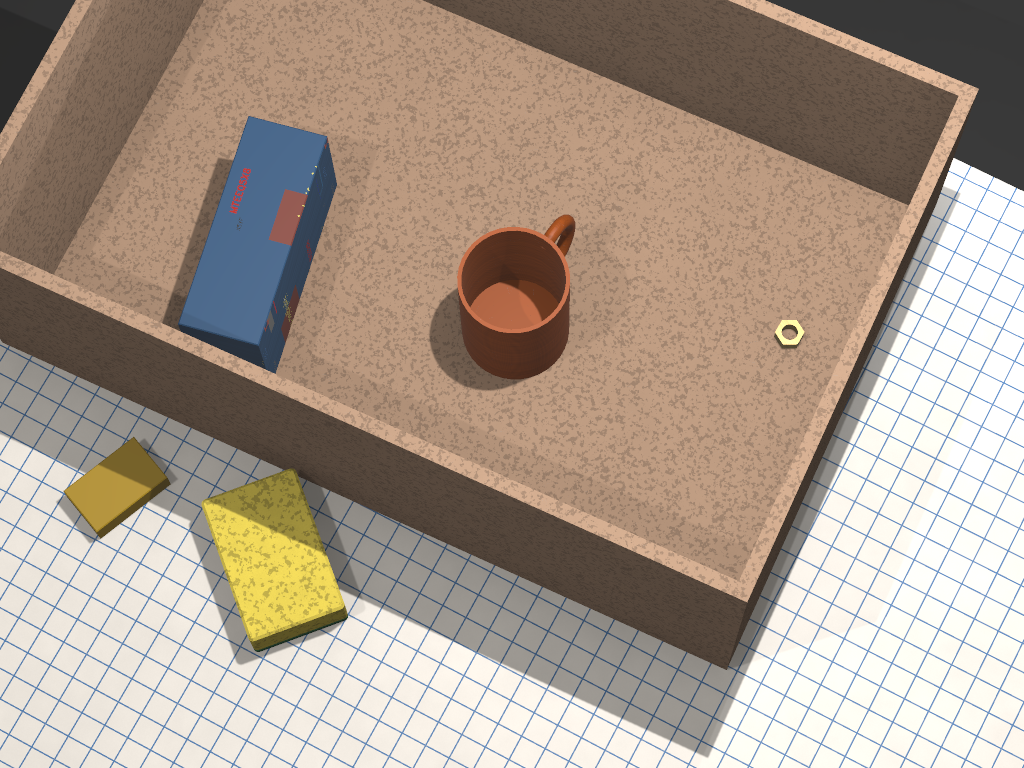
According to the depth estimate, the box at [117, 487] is 201 centimeters from the camera.
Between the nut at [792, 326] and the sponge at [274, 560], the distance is 43 centimeters.
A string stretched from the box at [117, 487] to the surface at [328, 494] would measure 16 centimeters.
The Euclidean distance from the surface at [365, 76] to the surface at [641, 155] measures 22 centimeters.
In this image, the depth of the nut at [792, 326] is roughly 205 centimeters.
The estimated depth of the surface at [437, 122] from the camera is 212 centimeters.
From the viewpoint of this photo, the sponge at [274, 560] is 197 centimeters away.
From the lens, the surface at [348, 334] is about 206 centimeters away.
